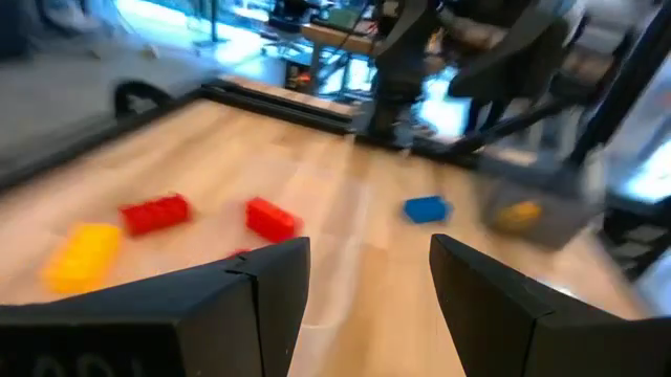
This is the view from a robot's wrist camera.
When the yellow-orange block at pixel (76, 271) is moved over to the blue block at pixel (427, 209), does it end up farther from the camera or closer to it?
farther
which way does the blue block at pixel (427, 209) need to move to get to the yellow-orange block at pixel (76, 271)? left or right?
left
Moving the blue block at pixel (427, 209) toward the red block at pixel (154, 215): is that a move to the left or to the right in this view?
left
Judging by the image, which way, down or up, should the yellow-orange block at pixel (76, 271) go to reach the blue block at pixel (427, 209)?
up
